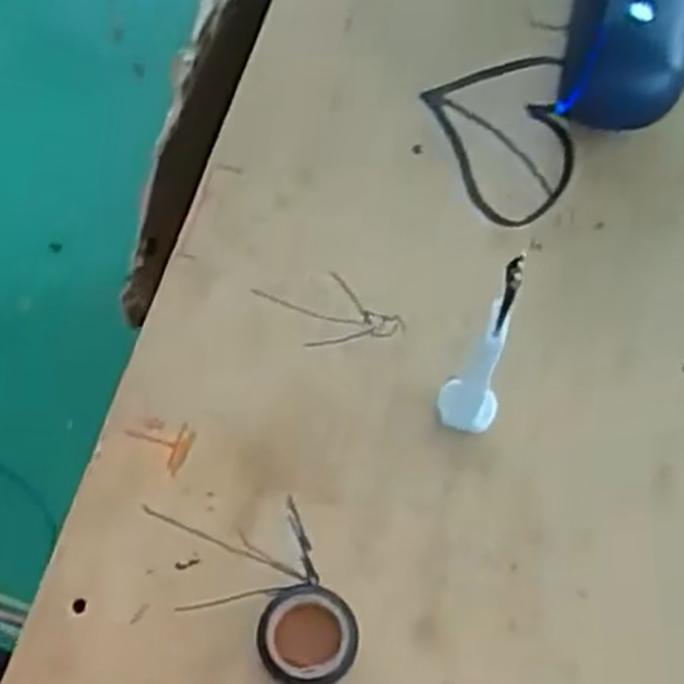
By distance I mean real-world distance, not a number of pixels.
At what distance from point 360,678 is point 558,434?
15.6 centimetres

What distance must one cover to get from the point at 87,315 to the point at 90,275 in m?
0.061

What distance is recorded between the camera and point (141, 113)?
1534 mm

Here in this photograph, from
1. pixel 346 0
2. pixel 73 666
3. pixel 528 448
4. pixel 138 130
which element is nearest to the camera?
pixel 73 666

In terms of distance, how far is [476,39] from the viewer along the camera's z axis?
1.944 ft

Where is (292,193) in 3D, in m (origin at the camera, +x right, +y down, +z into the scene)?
(-0.027, -0.079, 0.516)

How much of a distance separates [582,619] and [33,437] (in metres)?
1.078

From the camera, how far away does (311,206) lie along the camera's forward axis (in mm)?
517

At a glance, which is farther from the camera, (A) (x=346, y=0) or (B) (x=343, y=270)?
(A) (x=346, y=0)

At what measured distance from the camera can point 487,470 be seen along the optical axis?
470mm

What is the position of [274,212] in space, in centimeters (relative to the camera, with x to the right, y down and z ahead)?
(-3.7, -7.0, 51.8)

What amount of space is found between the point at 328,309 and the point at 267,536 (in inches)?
5.00

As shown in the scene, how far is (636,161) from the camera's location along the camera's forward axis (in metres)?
0.548

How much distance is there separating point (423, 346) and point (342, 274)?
0.059 metres

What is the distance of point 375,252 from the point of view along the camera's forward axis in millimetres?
514

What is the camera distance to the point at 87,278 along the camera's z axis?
1.423 metres

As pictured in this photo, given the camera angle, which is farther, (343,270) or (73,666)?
(343,270)

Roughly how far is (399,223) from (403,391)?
3.71 inches

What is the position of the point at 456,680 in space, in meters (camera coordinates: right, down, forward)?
(0.053, 0.156, 0.429)

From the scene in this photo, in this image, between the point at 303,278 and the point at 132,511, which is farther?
the point at 303,278

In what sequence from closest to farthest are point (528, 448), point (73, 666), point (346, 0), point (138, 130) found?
point (73, 666), point (528, 448), point (346, 0), point (138, 130)

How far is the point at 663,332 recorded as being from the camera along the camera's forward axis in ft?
1.671

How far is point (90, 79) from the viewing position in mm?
1590
